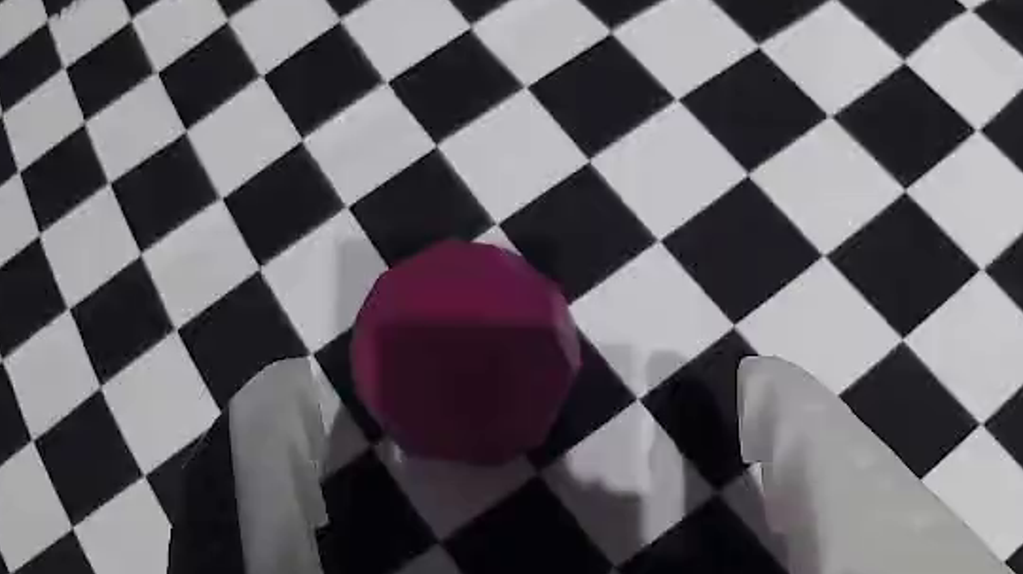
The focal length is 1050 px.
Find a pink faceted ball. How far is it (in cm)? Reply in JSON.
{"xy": [465, 336], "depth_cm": 14.2}
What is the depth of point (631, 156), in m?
0.188
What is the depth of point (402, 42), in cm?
20.3
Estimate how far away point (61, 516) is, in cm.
15.7
